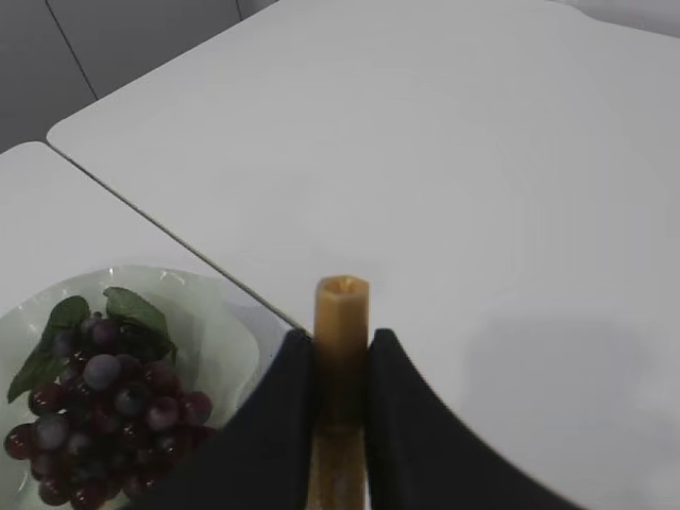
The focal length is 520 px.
I want to know how far the grapes located at (86, 425) is from the camera.
a) 18 cm
b) 29 cm
c) 45 cm
d) 12 cm
b)
What depth would a depth sensor at the camera report for the stick located at (342, 313)?
a) 10 cm
b) 34 cm
c) 19 cm
d) 6 cm
a)
which one is more distant pixel (377, 227) or pixel (316, 58)
a) pixel (377, 227)
b) pixel (316, 58)
b)
